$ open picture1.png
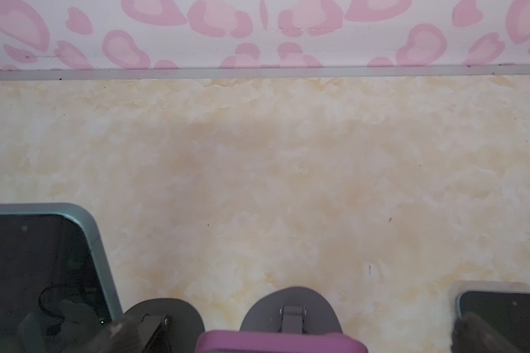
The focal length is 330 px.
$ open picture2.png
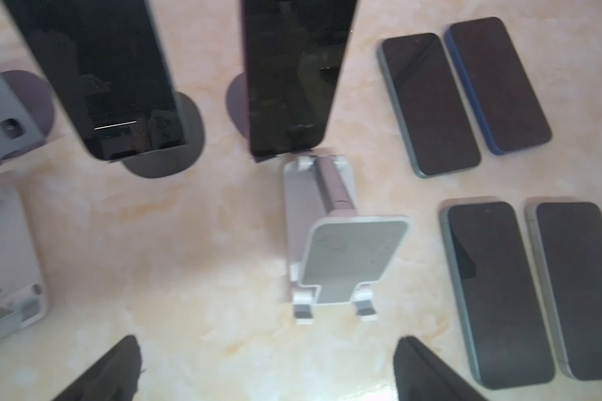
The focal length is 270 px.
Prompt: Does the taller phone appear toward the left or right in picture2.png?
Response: Right

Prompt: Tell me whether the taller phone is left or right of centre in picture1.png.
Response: Left

